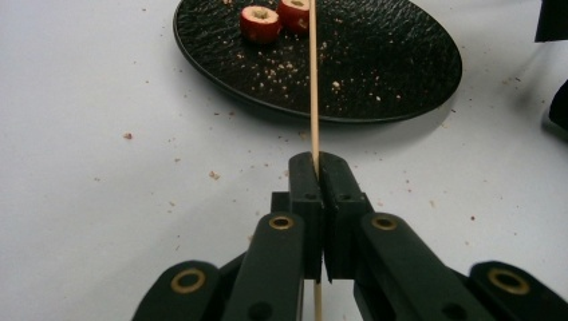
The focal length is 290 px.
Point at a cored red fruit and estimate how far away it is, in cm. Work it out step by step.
Position in the image: (261, 26)
Endpoints: (240, 24), (280, 24)
Apparent size = 280 - 240 = 40 px
Physical size ≈ 2.8 cm
Depth = focal length × physical size / apparent size = 290 × 2.8 / 40 = 20.3 cm
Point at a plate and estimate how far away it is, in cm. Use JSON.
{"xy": [389, 59], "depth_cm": 21.8}
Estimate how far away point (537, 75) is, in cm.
25.0
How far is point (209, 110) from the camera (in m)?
0.18
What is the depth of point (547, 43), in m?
0.29
